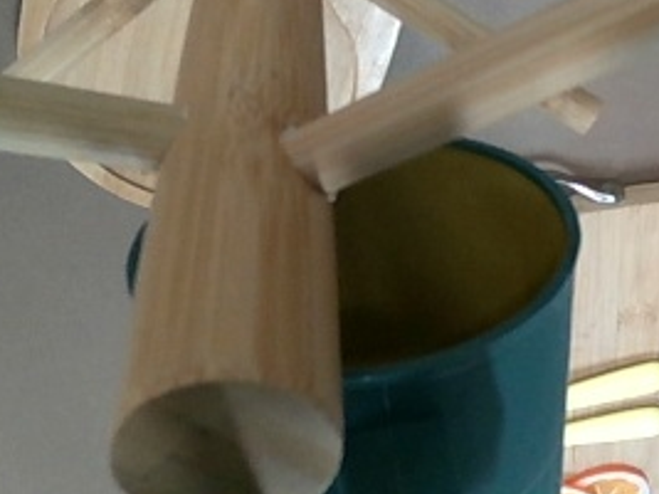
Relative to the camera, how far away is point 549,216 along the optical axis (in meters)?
0.178

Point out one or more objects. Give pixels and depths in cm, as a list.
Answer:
- cup (477, 332): 16.1 cm

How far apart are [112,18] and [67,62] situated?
0.050ft

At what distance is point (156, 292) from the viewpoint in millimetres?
109

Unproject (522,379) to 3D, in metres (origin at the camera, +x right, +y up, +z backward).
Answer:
(0.032, -0.022, -0.154)

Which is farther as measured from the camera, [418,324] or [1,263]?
[1,263]

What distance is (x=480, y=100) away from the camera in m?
0.108

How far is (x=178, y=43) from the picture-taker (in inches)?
14.91

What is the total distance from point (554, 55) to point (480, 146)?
9.1 centimetres

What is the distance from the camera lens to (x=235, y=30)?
15.1 centimetres

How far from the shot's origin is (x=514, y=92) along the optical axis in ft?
0.347

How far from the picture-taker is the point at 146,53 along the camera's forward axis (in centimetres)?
38.2

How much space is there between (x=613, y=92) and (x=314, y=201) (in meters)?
0.315

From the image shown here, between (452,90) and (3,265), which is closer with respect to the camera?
(452,90)

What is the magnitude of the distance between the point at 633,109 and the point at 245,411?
0.353 metres

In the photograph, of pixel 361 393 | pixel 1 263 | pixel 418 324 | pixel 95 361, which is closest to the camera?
pixel 361 393

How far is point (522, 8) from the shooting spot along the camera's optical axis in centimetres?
38.0

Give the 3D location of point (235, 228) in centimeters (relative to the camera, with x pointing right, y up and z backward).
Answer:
(-1.0, 0.2, -11.2)
